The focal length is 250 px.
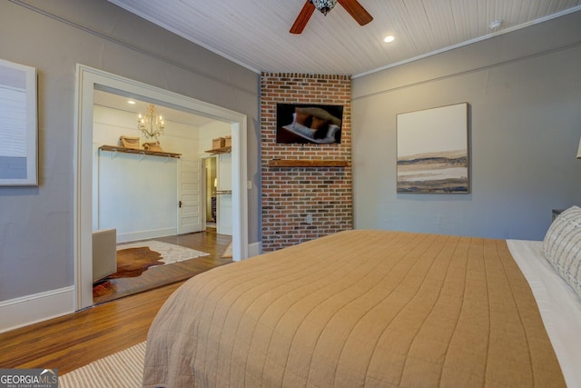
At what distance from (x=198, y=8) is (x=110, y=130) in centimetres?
397

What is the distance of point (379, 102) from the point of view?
12.0 feet

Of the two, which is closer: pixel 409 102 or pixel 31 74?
pixel 31 74

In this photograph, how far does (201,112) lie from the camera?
309cm

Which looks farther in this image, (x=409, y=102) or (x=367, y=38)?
(x=409, y=102)

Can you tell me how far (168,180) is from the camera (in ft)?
19.8

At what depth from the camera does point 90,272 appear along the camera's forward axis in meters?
2.18

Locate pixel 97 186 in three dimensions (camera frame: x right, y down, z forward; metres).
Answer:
(-3.81, -0.14, 4.98)

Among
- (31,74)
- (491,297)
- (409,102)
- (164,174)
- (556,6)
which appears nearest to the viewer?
(491,297)

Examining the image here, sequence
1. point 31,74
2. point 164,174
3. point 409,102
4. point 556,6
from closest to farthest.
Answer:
point 31,74, point 556,6, point 409,102, point 164,174

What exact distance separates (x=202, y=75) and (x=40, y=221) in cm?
219

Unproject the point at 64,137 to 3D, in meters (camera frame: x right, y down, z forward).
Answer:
(-1.84, -0.46, 2.06)

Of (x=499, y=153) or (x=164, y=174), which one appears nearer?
(x=499, y=153)

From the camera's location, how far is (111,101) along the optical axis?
190 inches

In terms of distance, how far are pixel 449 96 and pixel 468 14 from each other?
878 millimetres

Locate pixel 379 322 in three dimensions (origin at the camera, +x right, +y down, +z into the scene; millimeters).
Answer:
(234, 335, 661)

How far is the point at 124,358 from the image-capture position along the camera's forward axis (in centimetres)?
151

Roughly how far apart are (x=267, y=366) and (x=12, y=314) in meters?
2.28

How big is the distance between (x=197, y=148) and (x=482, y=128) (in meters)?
6.03

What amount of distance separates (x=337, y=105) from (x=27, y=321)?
13.2ft

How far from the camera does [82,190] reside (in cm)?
212

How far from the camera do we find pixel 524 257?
1.28m

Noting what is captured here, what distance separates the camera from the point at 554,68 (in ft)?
8.47
